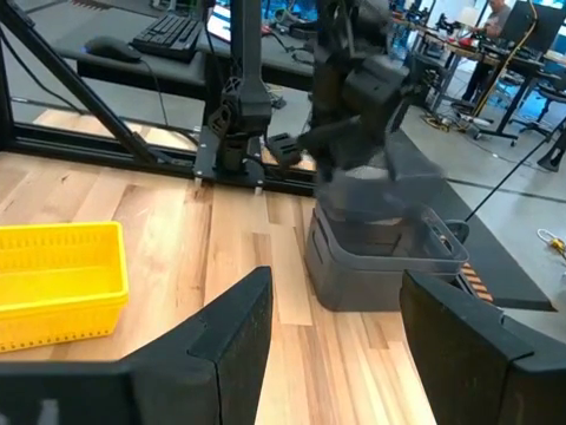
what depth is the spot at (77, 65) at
90 centimeters.
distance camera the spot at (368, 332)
49 centimeters.
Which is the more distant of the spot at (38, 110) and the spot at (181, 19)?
The spot at (181, 19).
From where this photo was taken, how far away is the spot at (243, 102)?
61 centimeters.
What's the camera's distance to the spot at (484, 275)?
208 centimeters.
